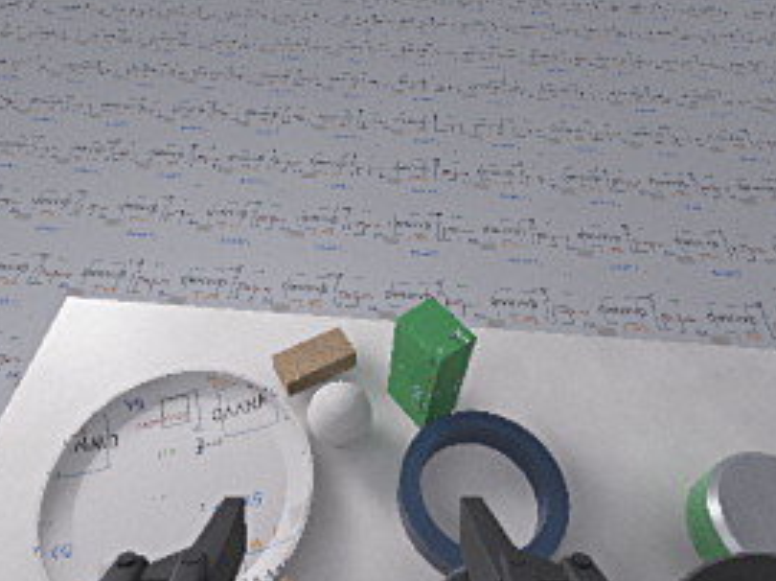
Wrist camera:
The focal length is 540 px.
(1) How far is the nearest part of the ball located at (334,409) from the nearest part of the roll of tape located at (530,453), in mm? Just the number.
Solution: 28
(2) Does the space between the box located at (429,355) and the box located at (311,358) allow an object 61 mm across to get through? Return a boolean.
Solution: False
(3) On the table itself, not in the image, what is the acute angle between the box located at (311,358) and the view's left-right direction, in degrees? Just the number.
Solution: 32
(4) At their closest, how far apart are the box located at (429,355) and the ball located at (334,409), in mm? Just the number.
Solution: 23
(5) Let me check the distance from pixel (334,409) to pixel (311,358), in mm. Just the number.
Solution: 59
